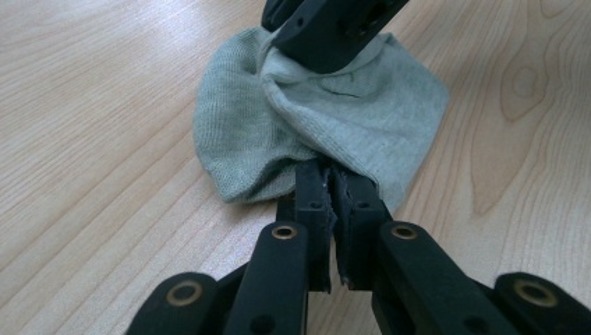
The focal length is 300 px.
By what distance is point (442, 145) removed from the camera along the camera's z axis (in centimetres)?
13.6

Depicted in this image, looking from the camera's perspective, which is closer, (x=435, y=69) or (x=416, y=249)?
(x=416, y=249)

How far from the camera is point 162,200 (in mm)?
118

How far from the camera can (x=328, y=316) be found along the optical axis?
100 millimetres

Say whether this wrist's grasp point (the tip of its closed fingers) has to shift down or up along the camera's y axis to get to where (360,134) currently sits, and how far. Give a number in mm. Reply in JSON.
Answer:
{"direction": "up", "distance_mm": 18}

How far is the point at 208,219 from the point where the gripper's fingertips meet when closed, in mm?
45

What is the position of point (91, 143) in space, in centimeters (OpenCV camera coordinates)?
(-8.7, -1.1, 12.8)

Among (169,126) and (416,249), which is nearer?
(416,249)

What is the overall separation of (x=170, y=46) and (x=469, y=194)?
0.526 feet

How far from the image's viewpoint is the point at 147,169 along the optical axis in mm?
124

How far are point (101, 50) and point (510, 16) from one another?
0.239 meters

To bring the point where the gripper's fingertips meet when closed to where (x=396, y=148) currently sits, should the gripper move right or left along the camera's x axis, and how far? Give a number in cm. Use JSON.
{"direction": "right", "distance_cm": 2.6}

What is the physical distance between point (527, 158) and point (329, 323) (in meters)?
0.115

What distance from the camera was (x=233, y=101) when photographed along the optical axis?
0.104 meters

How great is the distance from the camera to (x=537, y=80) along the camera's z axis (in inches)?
6.33

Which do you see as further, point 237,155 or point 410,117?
point 410,117

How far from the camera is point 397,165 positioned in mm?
104

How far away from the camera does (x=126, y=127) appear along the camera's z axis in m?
0.133

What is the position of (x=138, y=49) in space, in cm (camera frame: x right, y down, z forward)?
(-8.2, -6.1, 15.6)

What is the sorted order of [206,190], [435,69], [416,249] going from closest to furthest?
[416,249] < [206,190] < [435,69]

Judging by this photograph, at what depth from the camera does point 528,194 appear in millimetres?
127

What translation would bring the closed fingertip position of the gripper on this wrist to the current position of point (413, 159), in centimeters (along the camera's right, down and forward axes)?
(3.5, -1.0, 0.2)

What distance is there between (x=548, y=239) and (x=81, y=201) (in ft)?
0.599

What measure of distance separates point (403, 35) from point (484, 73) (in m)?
0.048

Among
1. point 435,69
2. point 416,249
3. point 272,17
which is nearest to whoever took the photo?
point 416,249

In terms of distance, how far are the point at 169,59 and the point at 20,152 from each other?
76 mm

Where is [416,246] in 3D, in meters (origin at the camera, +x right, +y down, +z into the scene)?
(0.024, 0.016, 0.061)
